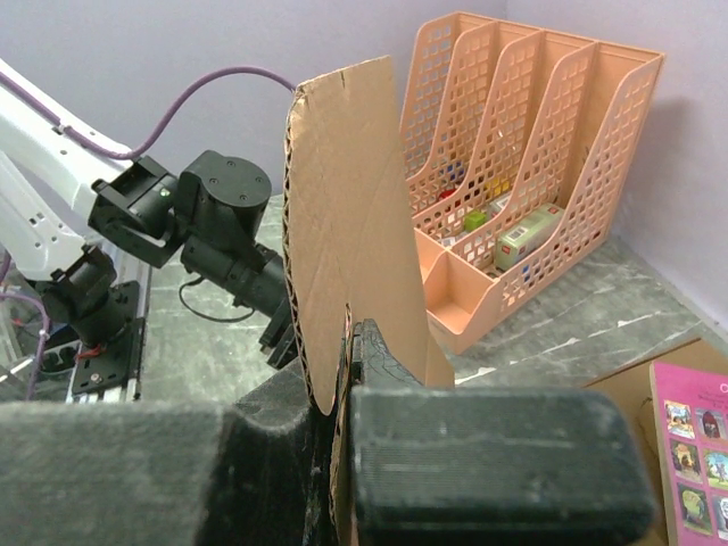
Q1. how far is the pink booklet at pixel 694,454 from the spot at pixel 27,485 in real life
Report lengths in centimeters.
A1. 44.4

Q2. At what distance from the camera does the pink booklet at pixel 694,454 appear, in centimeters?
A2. 35.0

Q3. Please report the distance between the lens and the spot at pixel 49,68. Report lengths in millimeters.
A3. 668

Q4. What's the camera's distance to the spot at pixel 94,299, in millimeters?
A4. 574

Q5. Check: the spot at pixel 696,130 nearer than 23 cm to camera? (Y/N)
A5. N

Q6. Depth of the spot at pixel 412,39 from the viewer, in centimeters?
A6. 79.1

